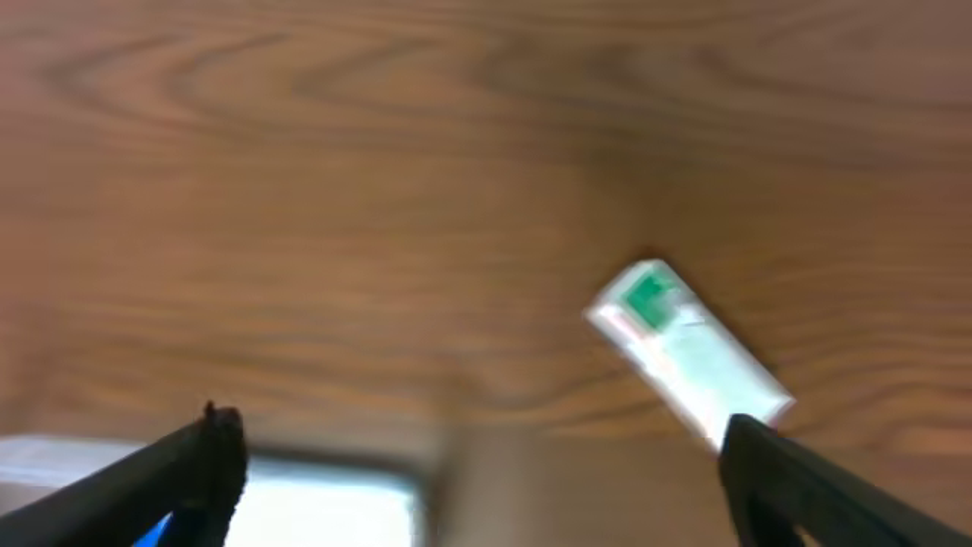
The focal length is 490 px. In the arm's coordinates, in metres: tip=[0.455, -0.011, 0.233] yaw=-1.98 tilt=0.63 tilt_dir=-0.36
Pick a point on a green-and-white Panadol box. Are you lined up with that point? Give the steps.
Green-and-white Panadol box: at (706, 374)
Going straight down, the gripper lands at: (495, 394)
Offset right in the picture ≈ 0.129 m
Offset up in the picture ≈ 0.014 m
Picture right, in the arm's axes = (cos(yaw), sin(yaw)) = (cos(-1.98), sin(-1.98)) = (-0.398, -0.917)
Picture up, in the arm's axes = (-sin(yaw), cos(yaw)) = (0.917, -0.398)
Move = offset right · picture right + offset up · picture up = 0.129 · (-0.398, -0.917) + 0.014 · (0.917, -0.398) = (-0.039, -0.124) m
New position = tip + move = (0.455, -0.011) + (-0.039, -0.124) = (0.416, -0.135) m
Distance to move = √((-0.039)² + (-0.124)²) = 0.130 m
Lined up (within 0.02 m)? 0.130 ≥ 0.02, so no
